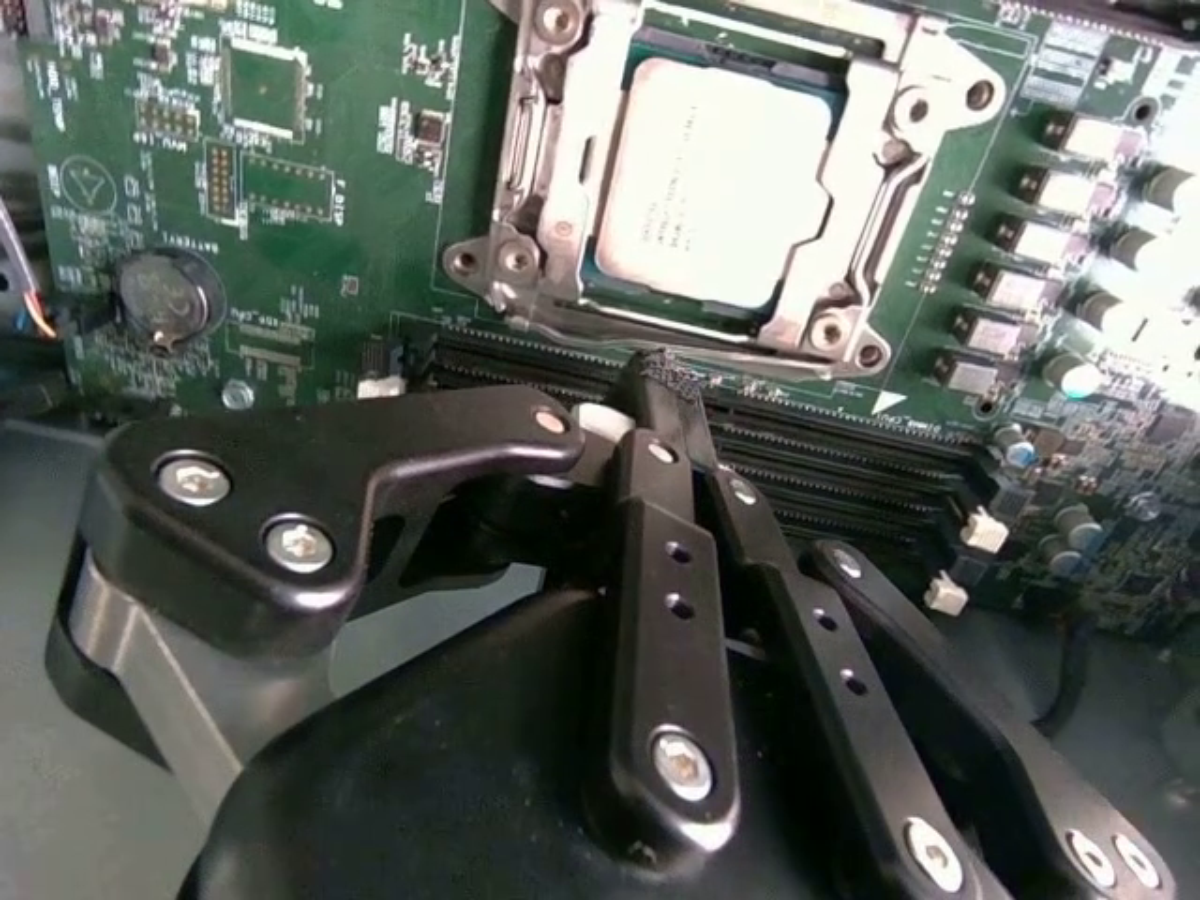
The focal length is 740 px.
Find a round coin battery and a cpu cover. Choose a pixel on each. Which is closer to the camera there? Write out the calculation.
Round coin battery: at (160, 299), depth: about 16.8 cm
Cpu cover: at (561, 134), depth: about 14.5 cm
Comparison: 14.5 < 16.8
Answer: cpu cover
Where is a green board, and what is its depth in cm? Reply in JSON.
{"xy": [355, 152], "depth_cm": 15.6}
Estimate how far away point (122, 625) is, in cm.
7.2
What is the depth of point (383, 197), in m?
0.16
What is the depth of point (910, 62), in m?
0.14
